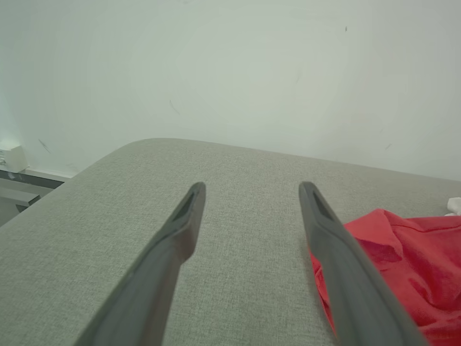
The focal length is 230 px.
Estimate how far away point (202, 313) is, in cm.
18.0
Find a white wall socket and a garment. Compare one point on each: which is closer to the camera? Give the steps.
White wall socket: pixel (6, 154), depth ≈ 69.1 cm
Garment: pixel (446, 268), depth ≈ 19.2 cm
Compare the depths: 19.2 < 69.1
Closer to the camera: garment
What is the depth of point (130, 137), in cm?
66.7
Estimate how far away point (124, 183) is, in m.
0.318
